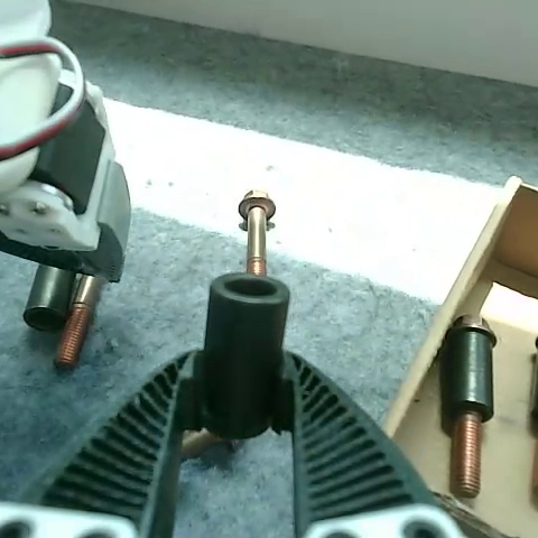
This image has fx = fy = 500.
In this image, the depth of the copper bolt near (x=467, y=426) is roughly 19.2 centimeters.
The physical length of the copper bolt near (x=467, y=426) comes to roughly 3.0 centimeters.
